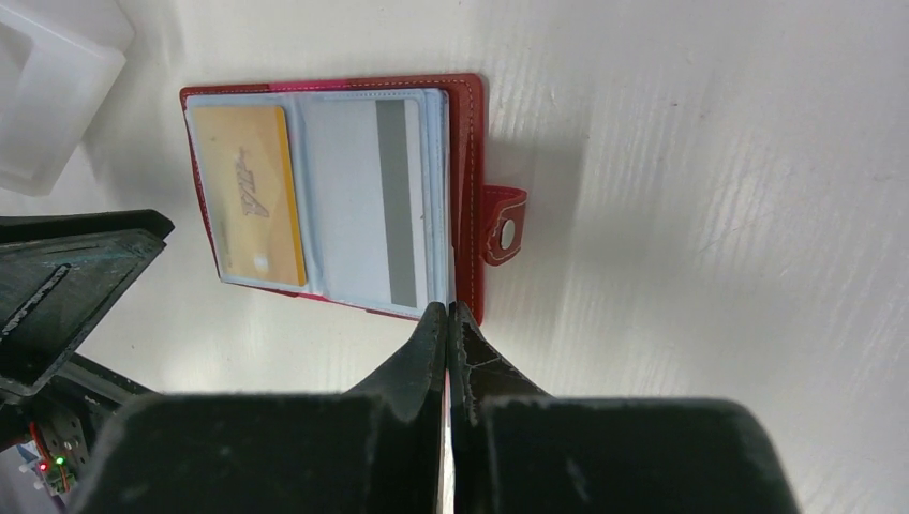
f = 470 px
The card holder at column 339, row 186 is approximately 9.8 cm in width.
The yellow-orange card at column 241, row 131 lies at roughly 21.2 cm from the camera.
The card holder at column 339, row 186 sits 19.8 cm from the camera.
